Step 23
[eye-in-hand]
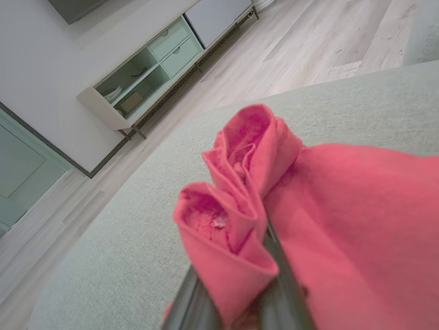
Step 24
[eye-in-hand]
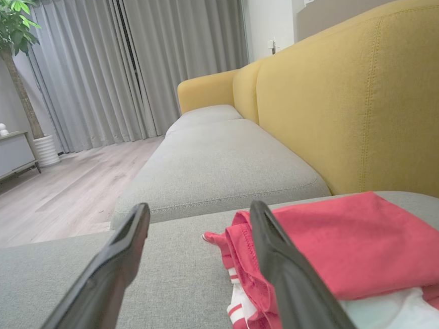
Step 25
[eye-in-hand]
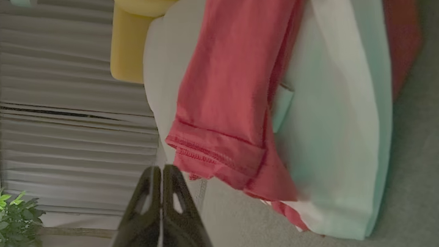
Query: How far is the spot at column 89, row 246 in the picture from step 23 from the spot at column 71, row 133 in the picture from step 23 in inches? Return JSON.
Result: {"value_in": 74.3}
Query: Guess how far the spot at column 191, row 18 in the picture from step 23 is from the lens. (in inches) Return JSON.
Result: {"value_in": 82.8}
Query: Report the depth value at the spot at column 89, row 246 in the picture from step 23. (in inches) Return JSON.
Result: {"value_in": 13.8}
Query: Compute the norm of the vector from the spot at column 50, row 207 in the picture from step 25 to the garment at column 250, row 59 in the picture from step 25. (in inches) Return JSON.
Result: {"value_in": 172.9}
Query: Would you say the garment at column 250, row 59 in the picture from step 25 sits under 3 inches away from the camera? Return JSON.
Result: {"value": false}
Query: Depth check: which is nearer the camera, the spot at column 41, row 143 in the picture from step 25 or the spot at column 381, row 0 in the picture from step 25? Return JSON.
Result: {"value": "spot at column 381, row 0 in the picture from step 25"}
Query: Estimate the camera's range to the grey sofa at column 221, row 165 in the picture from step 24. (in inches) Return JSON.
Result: {"value_in": 27.9}
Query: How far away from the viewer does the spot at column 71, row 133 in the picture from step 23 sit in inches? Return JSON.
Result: {"value_in": 76.1}
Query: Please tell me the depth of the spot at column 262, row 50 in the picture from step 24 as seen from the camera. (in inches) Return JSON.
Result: {"value_in": 101.7}
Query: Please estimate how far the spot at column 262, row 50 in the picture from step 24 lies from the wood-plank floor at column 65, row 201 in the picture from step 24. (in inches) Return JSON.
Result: {"value_in": 88.5}
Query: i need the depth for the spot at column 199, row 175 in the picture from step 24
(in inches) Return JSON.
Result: {"value_in": 26.3}
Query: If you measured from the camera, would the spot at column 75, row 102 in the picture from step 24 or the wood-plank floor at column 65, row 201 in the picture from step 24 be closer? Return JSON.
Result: {"value": "wood-plank floor at column 65, row 201 in the picture from step 24"}
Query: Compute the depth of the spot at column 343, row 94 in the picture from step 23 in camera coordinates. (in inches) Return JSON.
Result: {"value_in": 9.8}
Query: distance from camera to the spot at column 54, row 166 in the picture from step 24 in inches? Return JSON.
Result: {"value_in": 115.1}
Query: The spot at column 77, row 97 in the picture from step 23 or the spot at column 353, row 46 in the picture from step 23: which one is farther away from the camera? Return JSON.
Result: {"value": "spot at column 77, row 97 in the picture from step 23"}
